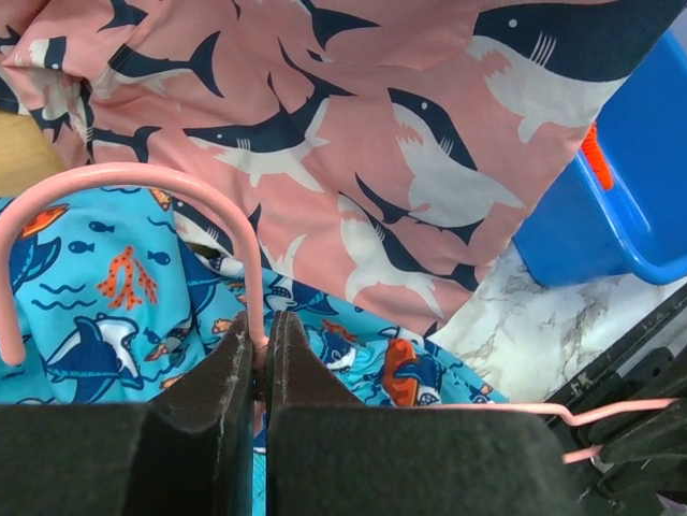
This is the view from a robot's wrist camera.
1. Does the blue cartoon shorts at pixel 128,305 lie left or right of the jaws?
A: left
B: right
A
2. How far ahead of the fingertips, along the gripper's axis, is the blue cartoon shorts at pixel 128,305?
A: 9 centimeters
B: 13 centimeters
A
